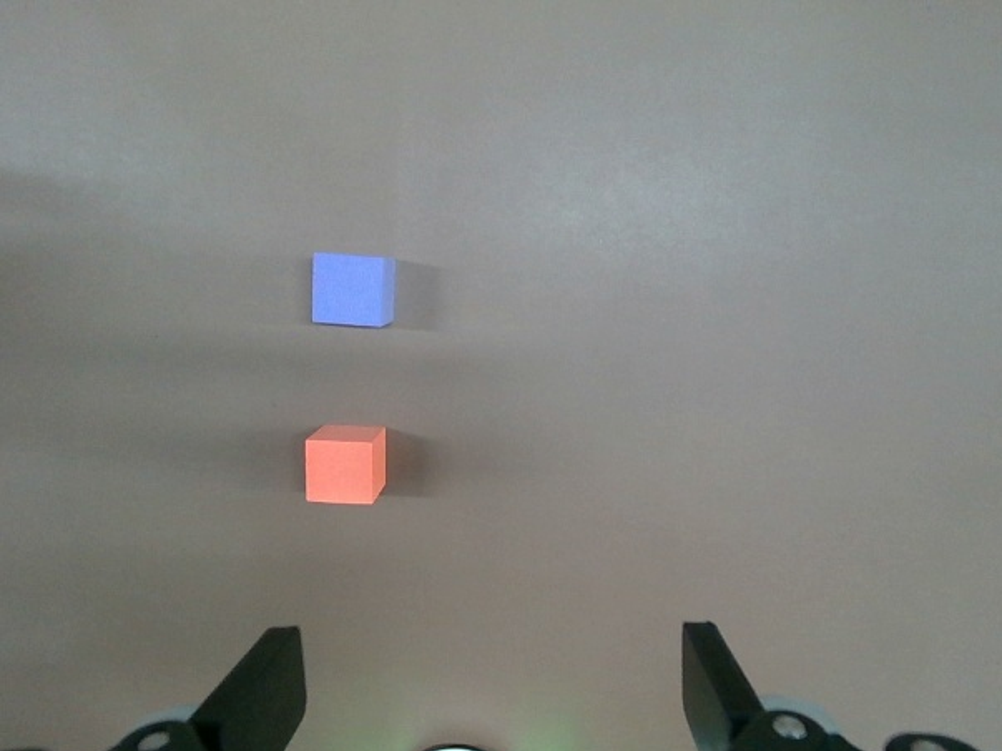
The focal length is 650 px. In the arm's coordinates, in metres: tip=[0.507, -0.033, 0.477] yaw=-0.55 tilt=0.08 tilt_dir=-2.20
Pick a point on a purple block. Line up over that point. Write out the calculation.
Purple block: pixel (353, 289)
Going straight down, the gripper lands at: (523, 366)
Offset right in the picture ≈ -0.146 m
Offset up in the picture ≈ 0.077 m
Picture right, in the arm's axes = (cos(yaw), sin(yaw)) = (cos(-0.55), sin(-0.55)) = (0.853, -0.523)
Picture up, in the arm's axes = (-sin(yaw), cos(yaw)) = (0.523, 0.853)
Move = offset right × picture right + offset up × picture up = -0.146 × (0.853, -0.523) + 0.077 × (0.523, 0.853) = (-0.084, 0.142) m
Goal = tip + move = (0.507, -0.033) + (-0.084, 0.142) = (0.423, 0.109) m
Distance to move = √((-0.084)² + 0.142²) = 0.165 m
Lined up before the move (within 0.02 m)? 0.165 ≥ 0.02, so no
